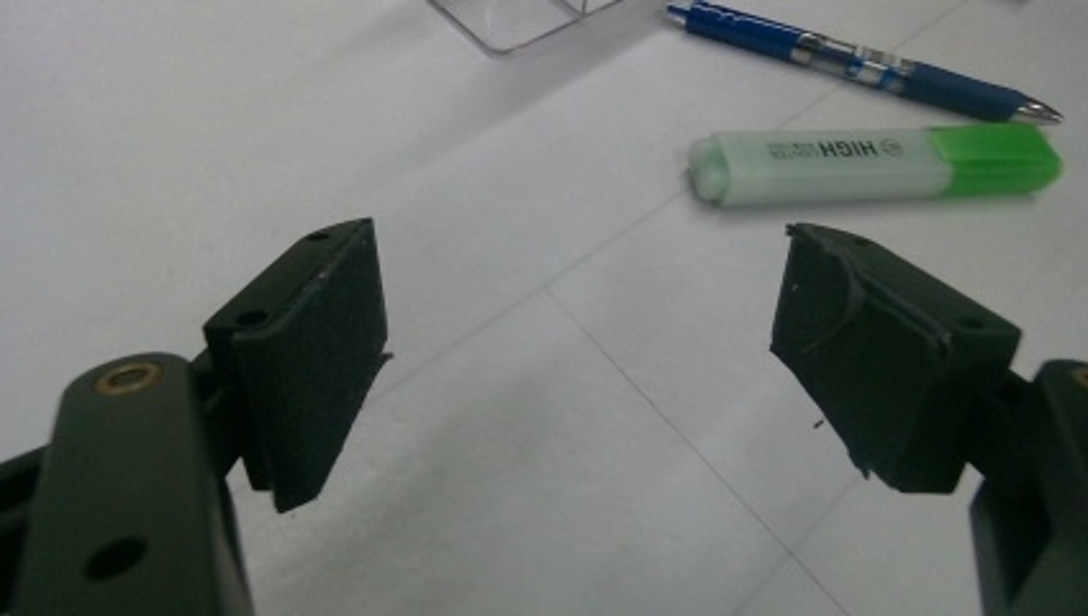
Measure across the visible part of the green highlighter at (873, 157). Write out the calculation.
Real span ≈ 2.2 cm
Edge pixels: (873, 132), (875, 199)
Apparent span = √((875 − 873)² + (199 − 132)²) = 67 px
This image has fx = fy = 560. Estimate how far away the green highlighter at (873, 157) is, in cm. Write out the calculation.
Depth = focal length × real span ÷ apparent span = 560 × 2.2 ÷ 67 = 18.4 cm
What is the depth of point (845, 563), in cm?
13.0
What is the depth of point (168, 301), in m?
0.154
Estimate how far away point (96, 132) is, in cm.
18.2
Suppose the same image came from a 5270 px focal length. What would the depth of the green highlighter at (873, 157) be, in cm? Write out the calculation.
Depth = focal length × real span ÷ apparent span = 5270 × 2.2 ÷ 67 = 173.0 cm
